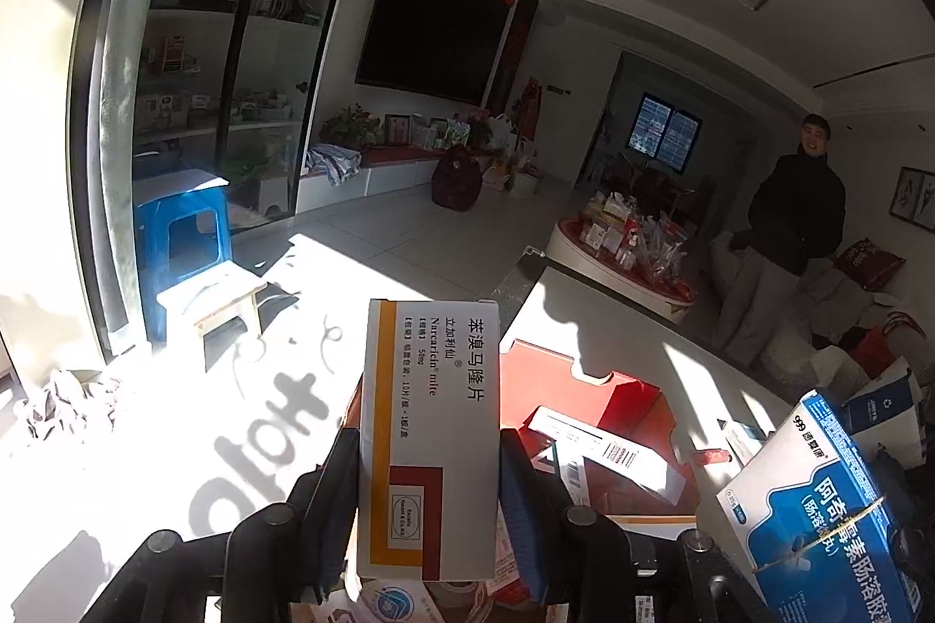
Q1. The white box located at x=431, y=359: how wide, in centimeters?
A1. 3.8

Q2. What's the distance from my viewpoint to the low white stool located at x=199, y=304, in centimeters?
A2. 90.3

